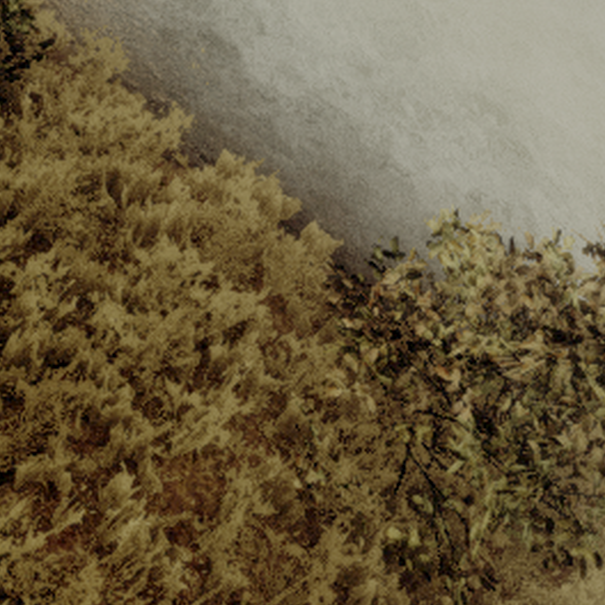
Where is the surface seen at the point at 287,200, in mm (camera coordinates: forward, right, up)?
(6945, -123, 999)

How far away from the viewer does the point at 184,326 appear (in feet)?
17.6

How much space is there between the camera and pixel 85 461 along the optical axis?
474cm

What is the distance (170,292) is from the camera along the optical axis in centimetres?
567

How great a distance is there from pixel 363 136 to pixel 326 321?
336cm

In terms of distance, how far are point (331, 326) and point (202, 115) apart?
279 cm

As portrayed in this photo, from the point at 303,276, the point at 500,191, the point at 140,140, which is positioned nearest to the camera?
the point at 140,140

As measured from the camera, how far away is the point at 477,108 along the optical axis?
11.4m

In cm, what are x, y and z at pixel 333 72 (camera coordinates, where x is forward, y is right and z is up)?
(961, 42, 316)

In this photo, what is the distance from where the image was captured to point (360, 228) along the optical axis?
25.3ft

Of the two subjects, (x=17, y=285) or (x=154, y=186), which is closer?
(x=17, y=285)

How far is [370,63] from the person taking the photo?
10.4 m

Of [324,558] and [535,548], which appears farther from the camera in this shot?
[535,548]

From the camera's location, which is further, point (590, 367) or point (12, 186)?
point (12, 186)

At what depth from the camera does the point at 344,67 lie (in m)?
9.88

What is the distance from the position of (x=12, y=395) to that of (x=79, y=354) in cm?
43

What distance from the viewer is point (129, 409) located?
499 cm

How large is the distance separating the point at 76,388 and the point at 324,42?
695cm

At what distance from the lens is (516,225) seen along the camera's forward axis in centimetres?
949

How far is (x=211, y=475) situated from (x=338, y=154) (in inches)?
169

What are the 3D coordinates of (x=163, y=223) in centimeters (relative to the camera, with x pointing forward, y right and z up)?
(593, -107, 67)

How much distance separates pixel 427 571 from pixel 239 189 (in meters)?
3.24

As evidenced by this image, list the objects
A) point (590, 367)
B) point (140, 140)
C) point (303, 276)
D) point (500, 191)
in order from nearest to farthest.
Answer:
point (590, 367) → point (140, 140) → point (303, 276) → point (500, 191)
